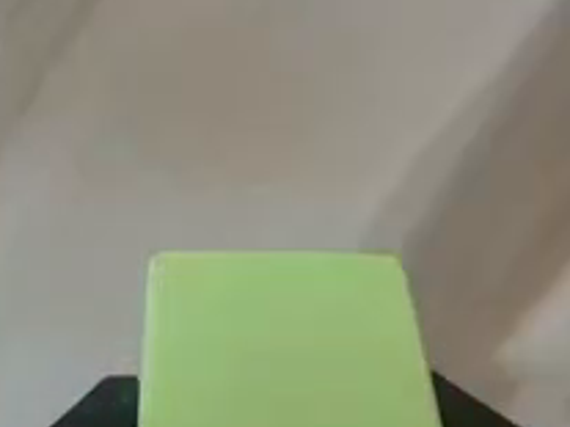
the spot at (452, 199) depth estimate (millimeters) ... 176
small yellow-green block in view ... yes
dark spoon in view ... no
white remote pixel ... no white remote in view
